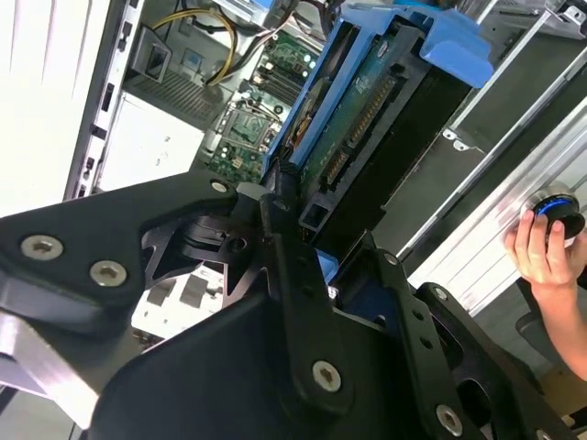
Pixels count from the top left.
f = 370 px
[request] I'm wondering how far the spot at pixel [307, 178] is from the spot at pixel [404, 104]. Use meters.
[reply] 0.045 meters.
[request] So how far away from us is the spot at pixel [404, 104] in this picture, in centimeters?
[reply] 10.2 centimeters.
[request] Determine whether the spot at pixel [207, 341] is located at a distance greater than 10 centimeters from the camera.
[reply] No.
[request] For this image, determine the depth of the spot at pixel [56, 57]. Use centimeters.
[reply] 28.8 centimeters.
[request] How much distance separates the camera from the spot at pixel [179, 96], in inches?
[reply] 14.7 inches.
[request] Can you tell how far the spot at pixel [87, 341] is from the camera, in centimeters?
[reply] 6.3 centimeters.
